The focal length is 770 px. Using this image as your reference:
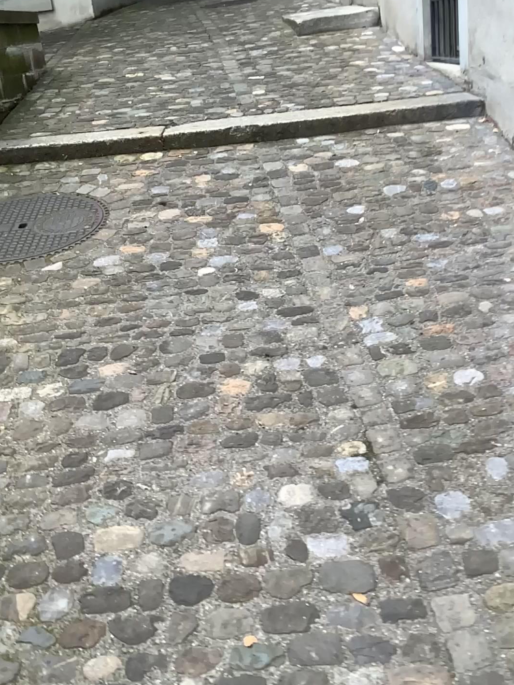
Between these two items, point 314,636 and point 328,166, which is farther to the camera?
point 328,166

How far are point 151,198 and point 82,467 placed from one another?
1753 mm

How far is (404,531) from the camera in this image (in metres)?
1.79

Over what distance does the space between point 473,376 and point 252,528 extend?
82 cm

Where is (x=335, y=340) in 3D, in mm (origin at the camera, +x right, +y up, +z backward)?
(253, 8, -2455)

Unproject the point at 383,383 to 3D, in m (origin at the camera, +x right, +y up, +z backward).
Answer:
(0.37, -0.12, -2.25)

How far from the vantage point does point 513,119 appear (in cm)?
348

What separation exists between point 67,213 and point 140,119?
1.12m

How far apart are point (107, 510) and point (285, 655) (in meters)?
0.59

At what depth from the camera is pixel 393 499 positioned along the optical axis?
74.1 inches

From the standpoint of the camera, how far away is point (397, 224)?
307 centimetres

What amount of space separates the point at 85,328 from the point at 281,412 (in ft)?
2.68

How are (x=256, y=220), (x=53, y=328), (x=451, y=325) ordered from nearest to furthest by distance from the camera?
(x=451, y=325), (x=53, y=328), (x=256, y=220)

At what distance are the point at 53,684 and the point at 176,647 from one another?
25cm

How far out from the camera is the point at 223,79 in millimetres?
4945

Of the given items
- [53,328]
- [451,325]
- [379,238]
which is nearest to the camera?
[451,325]

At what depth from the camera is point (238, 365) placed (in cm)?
238

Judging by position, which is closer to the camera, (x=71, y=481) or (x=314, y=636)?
(x=314, y=636)

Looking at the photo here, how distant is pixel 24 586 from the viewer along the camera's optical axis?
174 cm

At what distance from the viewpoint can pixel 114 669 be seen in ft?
5.15

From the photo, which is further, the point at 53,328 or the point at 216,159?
the point at 216,159

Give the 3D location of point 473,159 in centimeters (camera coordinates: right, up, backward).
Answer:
(101, 86, -353)

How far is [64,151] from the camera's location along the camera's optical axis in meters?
4.08
